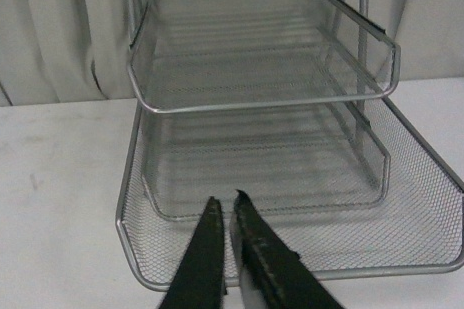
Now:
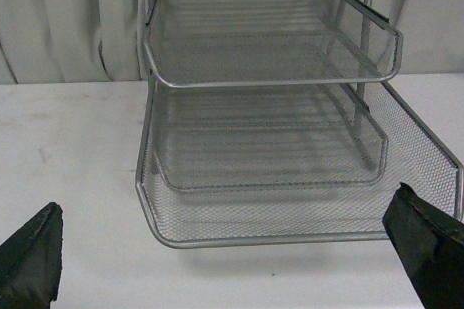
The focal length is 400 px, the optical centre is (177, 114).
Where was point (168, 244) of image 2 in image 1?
[151, 287]
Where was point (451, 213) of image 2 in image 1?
[459, 244]
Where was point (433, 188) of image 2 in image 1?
[439, 214]
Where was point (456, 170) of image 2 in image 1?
[462, 195]
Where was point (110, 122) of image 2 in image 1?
[104, 143]
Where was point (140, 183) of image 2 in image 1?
[120, 220]
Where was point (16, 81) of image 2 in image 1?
[10, 103]
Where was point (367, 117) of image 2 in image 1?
[369, 133]
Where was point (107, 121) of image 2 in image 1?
[101, 142]
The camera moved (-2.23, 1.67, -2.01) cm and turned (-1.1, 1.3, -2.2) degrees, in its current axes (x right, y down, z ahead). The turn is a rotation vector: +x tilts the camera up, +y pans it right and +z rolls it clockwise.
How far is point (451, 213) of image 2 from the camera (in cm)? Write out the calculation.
Match in image 1: (459, 244)
Lens distortion: small
Without the rotation = (459, 244) rotated by (1.1, -1.3, 2.2) degrees = (439, 244)
Parallax in y = 244 - 213 = 31 px
Pixels from centre = 244 - 114 = 130 px
Depth = (focal length * move down - pixels from centre * move ahead) / parallax = (400 * 1.67 - 130 * (-2.01)) / 31 = (668 - (-261.3)) / 31 = 929.3 / 31 = 30.0 cm
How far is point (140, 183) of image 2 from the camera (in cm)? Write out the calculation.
Match in image 1: (120, 220)
Lens distortion: small
Without the rotation = (120, 220) rotated by (1.1, -1.3, 2.2) degrees = (107, 210)
Parallax in x = 107 - 140 = -33 px
Pixels from centre = 107 - 177 = -70 px
Depth = (focal length * move right - pixels from centre * move ahead) / parallax = (400 * (-2.23) - (-70) * (-2.01)) / (-33) = (-892 - 140.7) / (-33) = -1032.7 / (-33) = 31.3 cm
